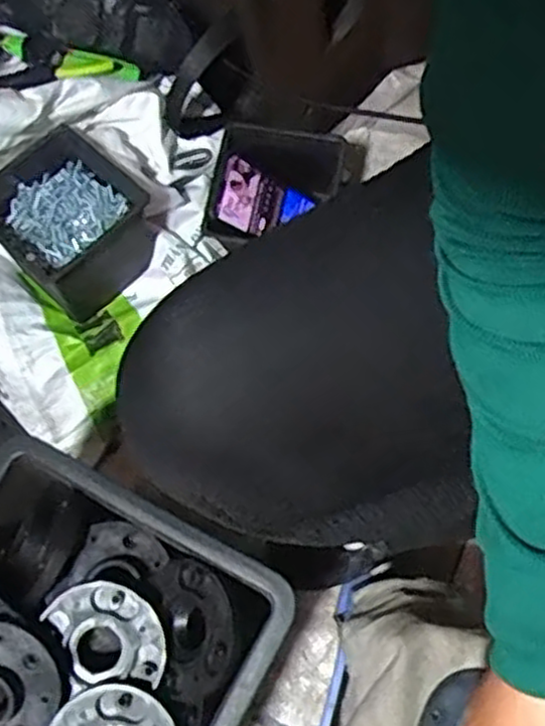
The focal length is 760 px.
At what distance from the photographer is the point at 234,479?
15.90 inches

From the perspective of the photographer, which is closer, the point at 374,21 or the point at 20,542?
the point at 20,542

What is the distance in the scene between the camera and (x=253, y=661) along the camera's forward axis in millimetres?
529

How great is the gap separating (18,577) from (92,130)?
44.0cm

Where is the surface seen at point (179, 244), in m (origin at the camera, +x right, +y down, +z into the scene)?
(-0.098, -0.126, 0.806)

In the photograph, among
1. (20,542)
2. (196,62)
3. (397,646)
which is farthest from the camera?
(196,62)

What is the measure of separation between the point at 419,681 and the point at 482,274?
0.975 ft

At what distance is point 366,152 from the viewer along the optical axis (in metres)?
0.906

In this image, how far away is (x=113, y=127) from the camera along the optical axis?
77.4 centimetres

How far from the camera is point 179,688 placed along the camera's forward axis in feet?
1.836

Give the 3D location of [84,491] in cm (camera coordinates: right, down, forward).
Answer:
(-14.8, 10.1, 60.1)

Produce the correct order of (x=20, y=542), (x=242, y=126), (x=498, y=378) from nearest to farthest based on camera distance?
(x=498, y=378)
(x=20, y=542)
(x=242, y=126)

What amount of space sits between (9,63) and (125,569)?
0.507m

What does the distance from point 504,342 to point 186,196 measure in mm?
510

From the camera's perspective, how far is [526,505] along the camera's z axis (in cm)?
37.6

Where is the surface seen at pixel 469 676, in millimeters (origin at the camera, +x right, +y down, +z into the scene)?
(132, 209, 511)

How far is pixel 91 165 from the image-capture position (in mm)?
760

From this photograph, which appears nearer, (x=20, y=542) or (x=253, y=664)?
(x=253, y=664)

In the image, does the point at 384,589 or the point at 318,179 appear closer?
the point at 384,589

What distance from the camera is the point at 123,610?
0.563m

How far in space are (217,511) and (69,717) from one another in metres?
0.221

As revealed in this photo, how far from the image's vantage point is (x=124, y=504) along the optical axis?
0.568 metres

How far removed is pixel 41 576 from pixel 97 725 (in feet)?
0.365
